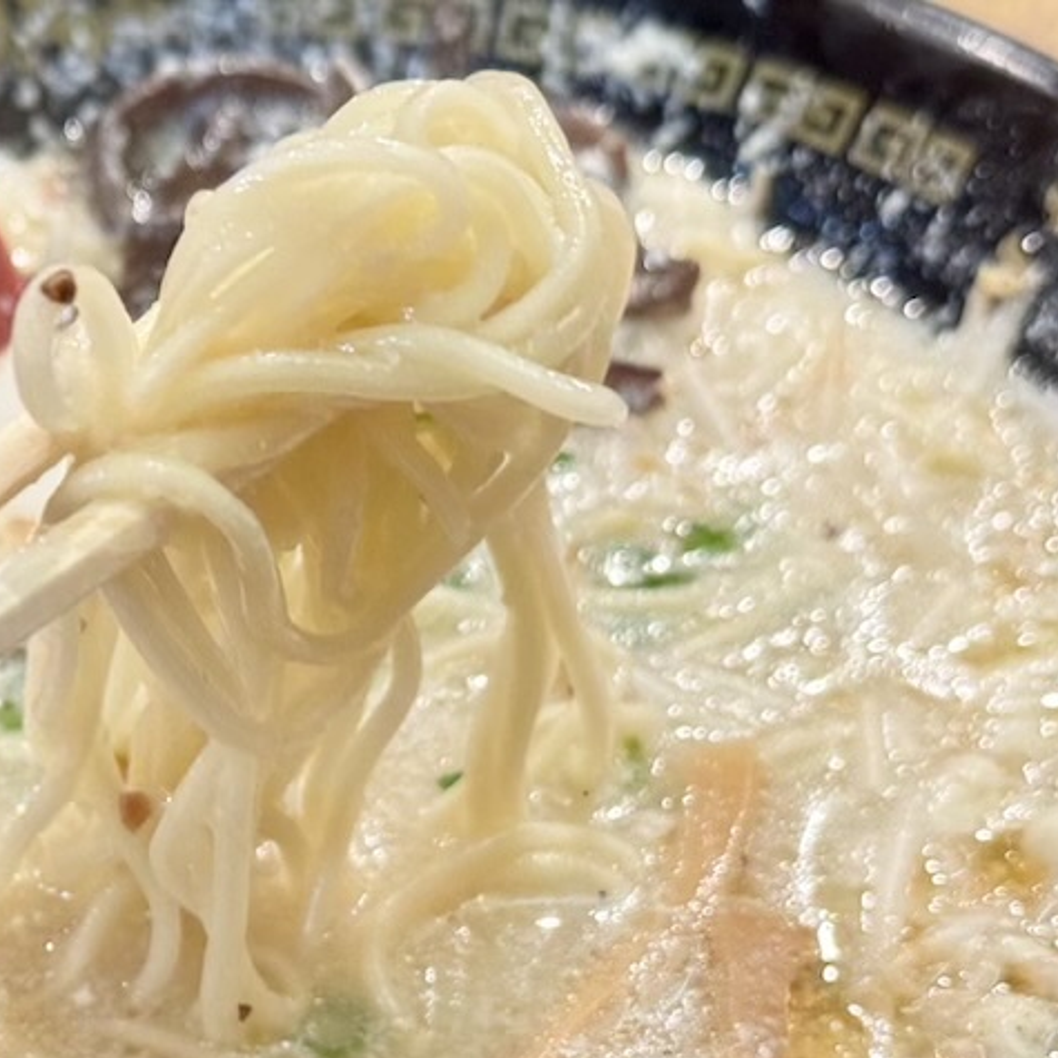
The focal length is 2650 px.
**Does the surface at (192,43) sit beyond the 10 centimeters mark from the camera? Return a boolean.**
True

**Give me the range from the camera to the chopped green onion @ (669,557).**
It's roughly 28.6 centimeters from the lens.

**Estimate the distance from the camera to the noodle bundle lifted.**
The noodle bundle lifted sits about 22.0 centimeters away.

**Calculate the distance from the dark mushroom piece @ (190,150) to the chopped green onion @ (669,557).**
That's roughly 8.4 centimeters.

